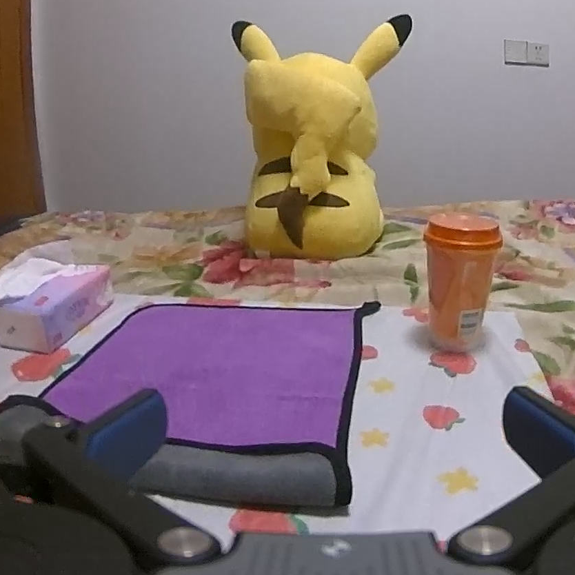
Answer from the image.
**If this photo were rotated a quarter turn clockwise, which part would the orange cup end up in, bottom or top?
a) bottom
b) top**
a

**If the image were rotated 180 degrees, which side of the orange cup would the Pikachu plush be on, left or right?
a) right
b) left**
a

